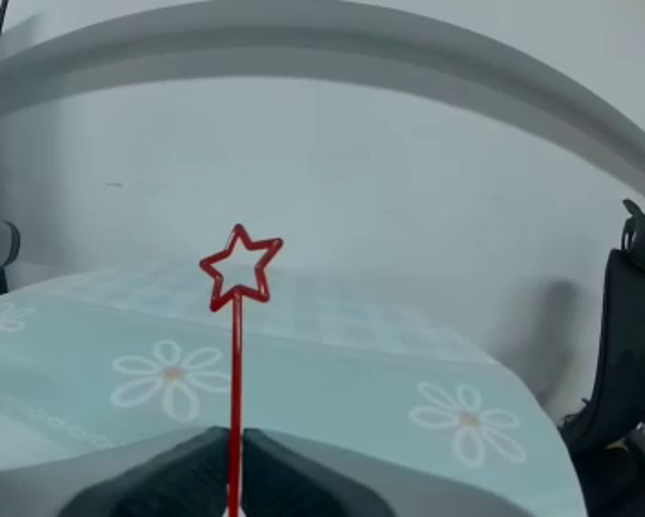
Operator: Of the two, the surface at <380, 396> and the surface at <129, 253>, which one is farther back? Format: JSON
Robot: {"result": "surface at <129, 253>"}
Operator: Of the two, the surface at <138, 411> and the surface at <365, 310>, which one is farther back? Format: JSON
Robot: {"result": "surface at <365, 310>"}
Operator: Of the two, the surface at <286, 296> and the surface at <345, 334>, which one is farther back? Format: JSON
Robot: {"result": "surface at <286, 296>"}
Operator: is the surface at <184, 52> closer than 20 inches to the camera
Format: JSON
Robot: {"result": false}
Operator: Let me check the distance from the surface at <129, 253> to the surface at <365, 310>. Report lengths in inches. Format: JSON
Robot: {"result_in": 31.1}
